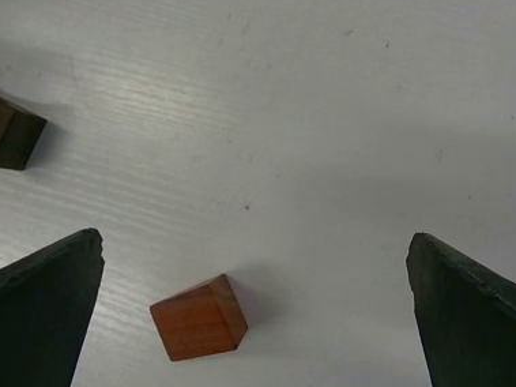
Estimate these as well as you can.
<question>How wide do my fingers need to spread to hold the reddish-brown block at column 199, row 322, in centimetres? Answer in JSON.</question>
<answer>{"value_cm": 3.0}</answer>
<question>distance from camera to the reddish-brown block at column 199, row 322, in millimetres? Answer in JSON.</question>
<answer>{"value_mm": 234}</answer>
